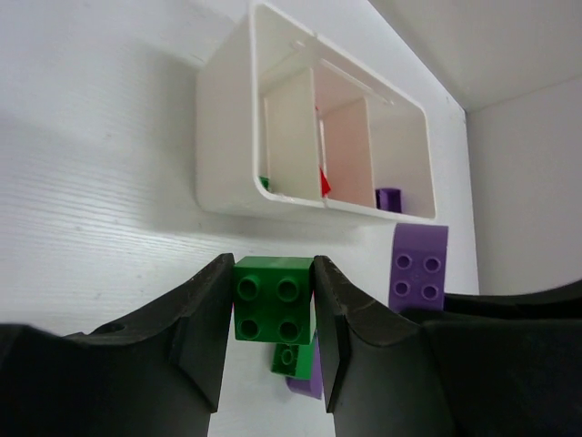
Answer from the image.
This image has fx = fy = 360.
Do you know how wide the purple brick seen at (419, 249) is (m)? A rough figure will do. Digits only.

0.03

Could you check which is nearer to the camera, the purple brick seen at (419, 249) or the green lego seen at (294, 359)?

purple brick

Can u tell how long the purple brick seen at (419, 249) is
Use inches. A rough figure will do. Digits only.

2

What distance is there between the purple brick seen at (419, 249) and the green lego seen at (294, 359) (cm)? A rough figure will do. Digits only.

16

